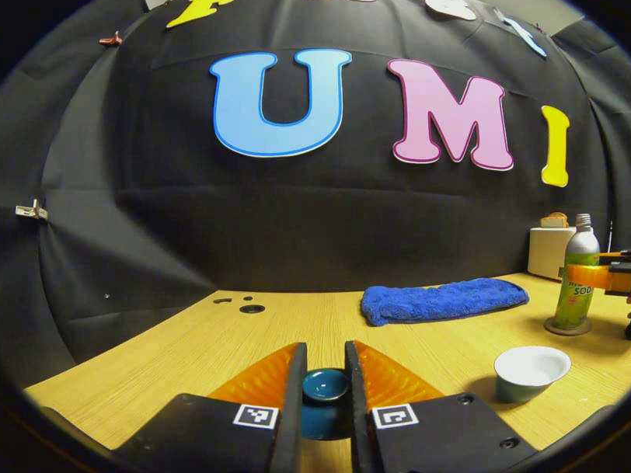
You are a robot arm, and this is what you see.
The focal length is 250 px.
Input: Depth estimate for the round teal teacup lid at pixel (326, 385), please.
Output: 104mm
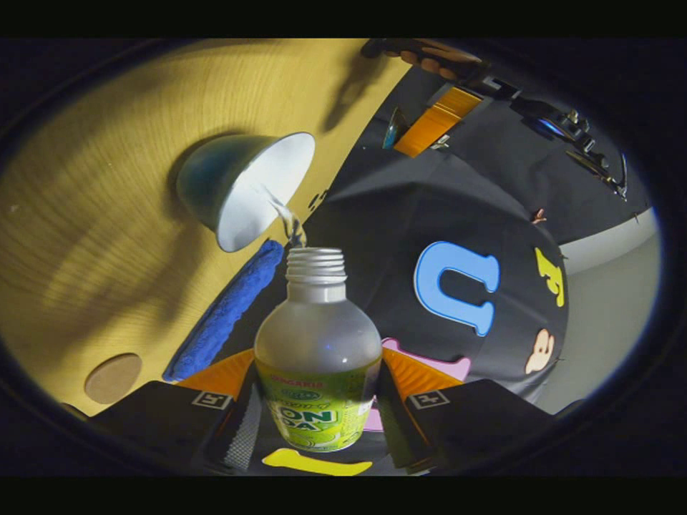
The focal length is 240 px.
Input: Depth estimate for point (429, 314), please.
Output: 527mm
